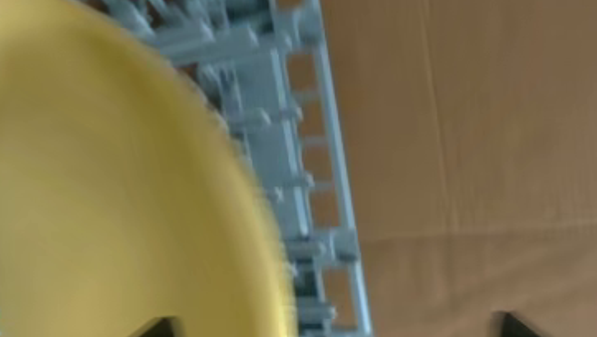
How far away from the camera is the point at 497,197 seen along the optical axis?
1.624ft

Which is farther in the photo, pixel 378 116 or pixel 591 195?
pixel 378 116

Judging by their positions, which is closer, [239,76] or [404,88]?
[239,76]

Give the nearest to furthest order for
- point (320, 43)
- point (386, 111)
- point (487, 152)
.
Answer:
point (320, 43)
point (487, 152)
point (386, 111)

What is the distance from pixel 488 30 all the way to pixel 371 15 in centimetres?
11.5

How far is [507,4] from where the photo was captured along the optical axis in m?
0.475

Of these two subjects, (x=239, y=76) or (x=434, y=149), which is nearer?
(x=239, y=76)

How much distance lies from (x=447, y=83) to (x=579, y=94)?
0.116 m

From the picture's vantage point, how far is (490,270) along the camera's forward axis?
19.84 inches

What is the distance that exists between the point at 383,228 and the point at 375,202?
0.093ft

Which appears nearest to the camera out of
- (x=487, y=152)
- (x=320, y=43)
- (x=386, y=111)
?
(x=320, y=43)

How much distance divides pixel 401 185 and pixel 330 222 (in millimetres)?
97

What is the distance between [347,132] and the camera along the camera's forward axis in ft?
1.812

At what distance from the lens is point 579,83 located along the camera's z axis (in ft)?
1.495

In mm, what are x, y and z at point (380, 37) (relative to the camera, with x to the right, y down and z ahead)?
(82, -130, 529)

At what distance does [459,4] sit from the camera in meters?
0.493

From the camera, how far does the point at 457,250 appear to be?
515mm

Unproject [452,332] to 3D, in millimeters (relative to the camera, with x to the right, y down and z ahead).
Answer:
(154, 163, 524)

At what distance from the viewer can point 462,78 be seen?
1.636 feet

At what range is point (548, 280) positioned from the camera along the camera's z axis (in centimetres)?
48.2

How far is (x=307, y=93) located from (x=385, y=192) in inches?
5.48

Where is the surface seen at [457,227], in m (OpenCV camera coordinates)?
(0.155, 0.057, 0.514)

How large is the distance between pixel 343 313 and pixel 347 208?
0.318ft
